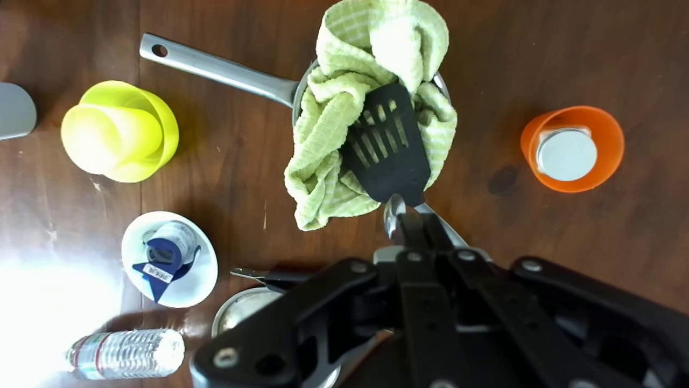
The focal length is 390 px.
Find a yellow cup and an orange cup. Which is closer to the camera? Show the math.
Yellow cup: pixel (132, 134), depth ≈ 44.1 cm
Orange cup: pixel (610, 161), depth ≈ 35.0 cm
Comparison: 35.0 < 44.1
Closer: orange cup
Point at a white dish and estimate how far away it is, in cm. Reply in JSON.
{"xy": [202, 275], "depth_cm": 52.0}
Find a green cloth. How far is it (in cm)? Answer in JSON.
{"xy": [339, 140], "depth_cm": 36.8}
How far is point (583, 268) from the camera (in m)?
0.46
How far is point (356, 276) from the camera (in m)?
0.12
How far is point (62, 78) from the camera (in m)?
0.52
